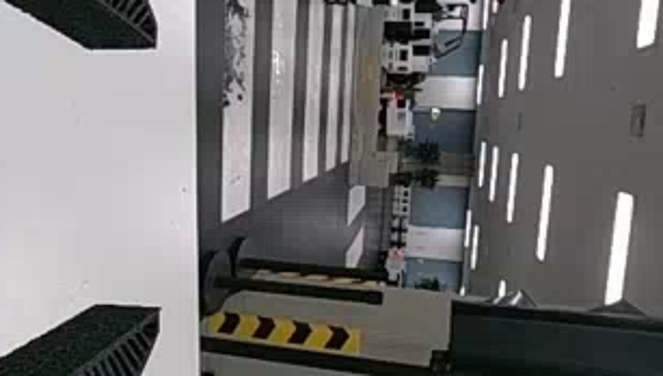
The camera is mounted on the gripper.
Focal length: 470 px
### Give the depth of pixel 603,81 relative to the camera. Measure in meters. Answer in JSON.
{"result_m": 4.393}

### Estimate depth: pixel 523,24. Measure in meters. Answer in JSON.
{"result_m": 8.251}

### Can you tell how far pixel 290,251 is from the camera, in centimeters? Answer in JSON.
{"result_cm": 395.2}

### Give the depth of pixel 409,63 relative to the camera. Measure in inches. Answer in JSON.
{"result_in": 355.7}

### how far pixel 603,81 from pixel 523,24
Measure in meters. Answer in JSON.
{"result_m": 4.384}

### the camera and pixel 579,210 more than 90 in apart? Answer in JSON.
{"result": true}

